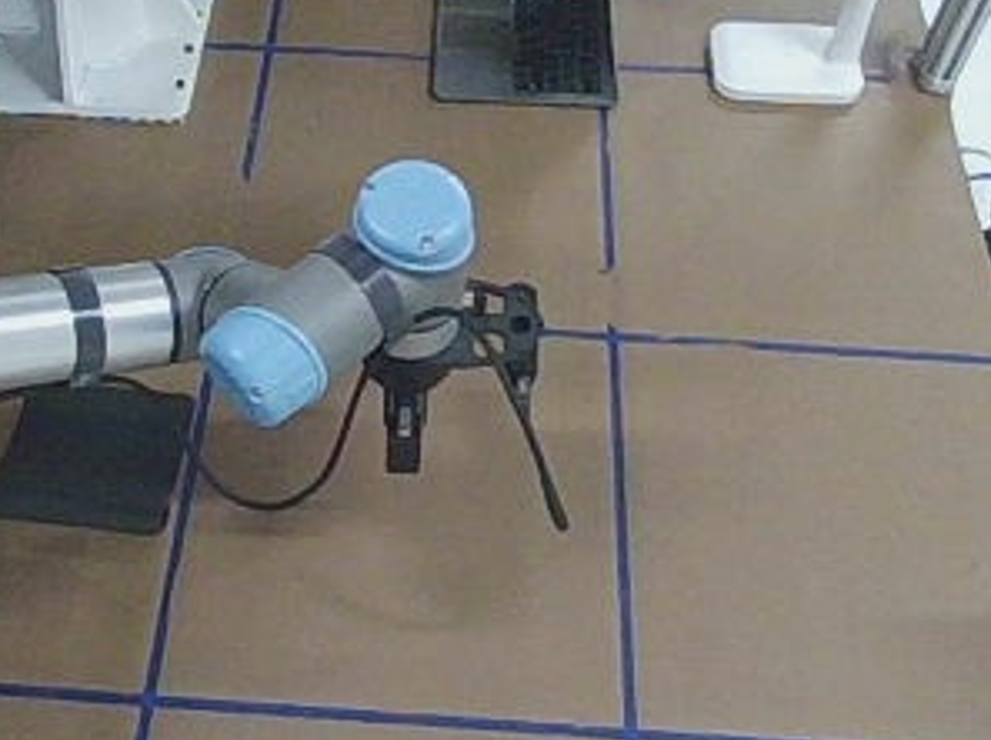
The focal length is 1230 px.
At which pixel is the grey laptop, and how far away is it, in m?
(475, 45), 1.475 m
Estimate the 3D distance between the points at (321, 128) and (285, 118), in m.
0.045
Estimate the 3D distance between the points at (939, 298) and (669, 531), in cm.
40.9
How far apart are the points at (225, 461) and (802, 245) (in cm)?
64.9
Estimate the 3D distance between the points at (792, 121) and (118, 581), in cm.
90.7
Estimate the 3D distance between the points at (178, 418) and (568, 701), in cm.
44.7
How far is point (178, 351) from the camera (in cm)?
86.1
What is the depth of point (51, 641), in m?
1.056
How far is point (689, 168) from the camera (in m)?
1.373
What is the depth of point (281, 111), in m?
1.418
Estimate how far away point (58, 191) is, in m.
1.350
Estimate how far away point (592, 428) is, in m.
1.180
